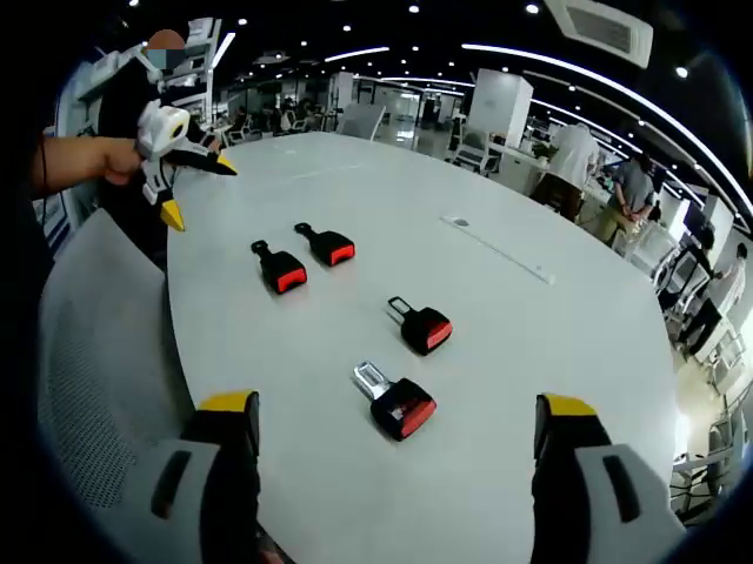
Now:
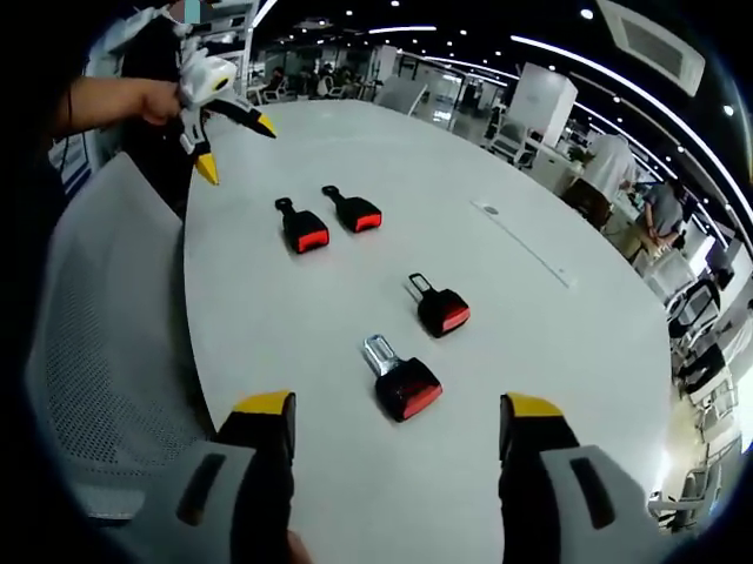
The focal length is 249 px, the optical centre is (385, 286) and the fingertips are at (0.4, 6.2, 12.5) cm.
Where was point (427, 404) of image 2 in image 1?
[424, 421]
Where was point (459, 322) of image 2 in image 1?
[443, 337]
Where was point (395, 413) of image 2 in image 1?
[394, 432]
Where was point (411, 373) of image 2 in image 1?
[403, 392]
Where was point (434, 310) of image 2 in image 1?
[417, 330]
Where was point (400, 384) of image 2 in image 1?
[394, 405]
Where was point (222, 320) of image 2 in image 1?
[215, 367]
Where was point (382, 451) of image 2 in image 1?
[385, 470]
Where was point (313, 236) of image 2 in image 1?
[291, 275]
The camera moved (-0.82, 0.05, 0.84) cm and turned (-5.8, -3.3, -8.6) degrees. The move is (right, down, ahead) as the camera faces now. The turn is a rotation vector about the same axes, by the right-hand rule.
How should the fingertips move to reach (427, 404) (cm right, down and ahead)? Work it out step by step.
Same point in image 1: (424, 421)
Lens distortion: too large to triangulate
Depth ~ 20.5 cm
Right of the camera ~ 3.8 cm
Down from the camera ~ 10.7 cm
Offset = (right, down, depth) - fingertips = (3.8, 10.7, 20.5) - (0.4, 6.2, 12.5) = (3.4, 4.5, 8.0) cm
Between the fingers? no
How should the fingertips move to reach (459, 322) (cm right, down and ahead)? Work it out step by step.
Same point in image 1: (443, 337)
Lens distortion: small
Corrected for the turn = (443, 337) rotated by (5.8, 3.3, 8.6) degrees = (451, 321)
Parallax in x = 451 - 459 = -8 px, too small to triangulate
Depth ~ 26.9 cm
Right of the camera ~ 8.3 cm
Down from the camera ~ 4.0 cm
Offset = (right, down, depth) - fingertips = (8.3, 4.0, 26.9) - (0.4, 6.2, 12.5) = (7.9, -2.2, 14.4) cm
Between the fingers? no
